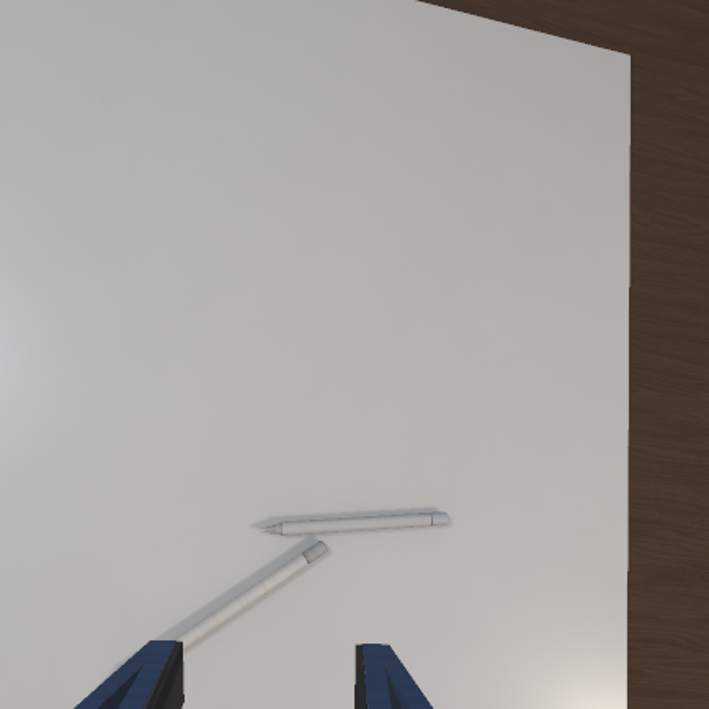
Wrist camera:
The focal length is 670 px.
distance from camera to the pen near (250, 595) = 33.6 cm.
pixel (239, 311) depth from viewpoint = 37.6 cm.
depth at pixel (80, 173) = 37.1 cm.
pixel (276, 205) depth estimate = 39.7 cm.
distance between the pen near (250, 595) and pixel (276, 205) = 22.0 cm.
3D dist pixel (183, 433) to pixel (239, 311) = 7.6 cm.
